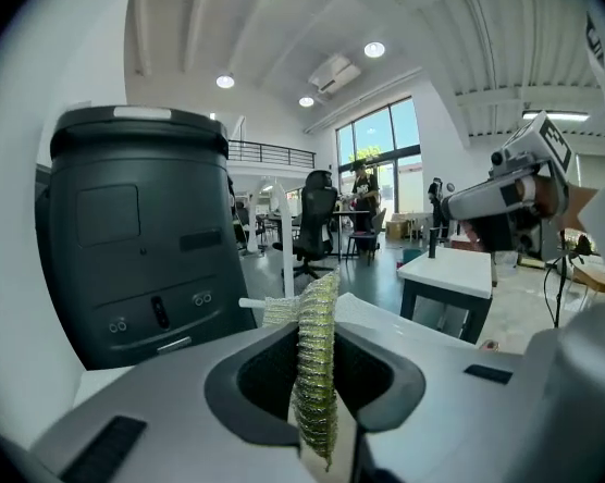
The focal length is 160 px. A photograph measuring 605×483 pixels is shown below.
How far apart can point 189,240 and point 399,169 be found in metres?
5.72

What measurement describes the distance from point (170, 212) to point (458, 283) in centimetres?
95.8

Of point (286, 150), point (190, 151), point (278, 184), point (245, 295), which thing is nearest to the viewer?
point (278, 184)

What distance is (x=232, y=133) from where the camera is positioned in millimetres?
4580

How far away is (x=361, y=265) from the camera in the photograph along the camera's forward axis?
7.122 ft

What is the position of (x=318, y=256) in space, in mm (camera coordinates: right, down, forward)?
(144, 136, 1494)

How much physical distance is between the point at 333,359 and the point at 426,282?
71.3 centimetres

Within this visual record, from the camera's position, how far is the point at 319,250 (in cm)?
147.5

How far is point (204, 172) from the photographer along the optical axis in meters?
0.38

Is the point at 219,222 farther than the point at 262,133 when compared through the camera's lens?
No

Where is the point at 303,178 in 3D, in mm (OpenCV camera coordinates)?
(3, -2578, 6497)

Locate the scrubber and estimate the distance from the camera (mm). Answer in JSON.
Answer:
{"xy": [318, 360], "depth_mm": 84}

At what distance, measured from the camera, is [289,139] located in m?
5.73

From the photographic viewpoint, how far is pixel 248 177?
17.823 feet

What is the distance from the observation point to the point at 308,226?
146.4cm

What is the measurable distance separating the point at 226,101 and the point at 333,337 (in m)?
6.43

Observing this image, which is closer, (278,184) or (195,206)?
(278,184)

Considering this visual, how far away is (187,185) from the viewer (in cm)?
35.2
